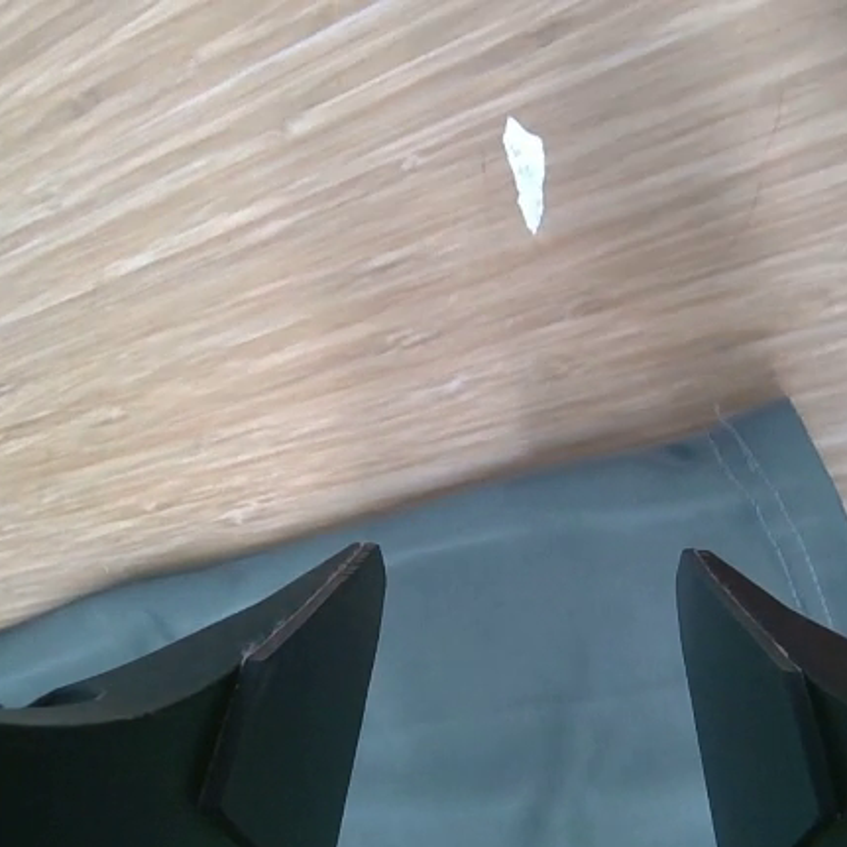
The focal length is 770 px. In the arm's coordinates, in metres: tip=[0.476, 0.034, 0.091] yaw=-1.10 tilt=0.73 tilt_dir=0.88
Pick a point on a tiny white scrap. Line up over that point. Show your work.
Tiny white scrap: pixel (525, 152)
Where the gripper would land: (616, 483)
Error right in the image ≈ -0.026 m
Error up in the image ≈ 0.088 m
Image right, in the arm's axes = (cos(yaw), sin(yaw)) = (cos(-1.10), sin(-1.10)) = (0.454, -0.891)
Image up, in the arm's axes = (-sin(yaw), cos(yaw)) = (0.891, 0.454)
Move = error right · image right + error up · image up = -0.026 · (0.454, -0.891) + 0.088 · (0.891, 0.454) = (0.067, 0.063) m
Target = tip + move = (0.476, 0.034) + (0.067, 0.063) = (0.543, 0.097) m
Length of the move = √(0.067² + 0.063²) = 0.092 m
Lined up before the move (within 0.02 m)? 0.092 ≥ 0.02, so no
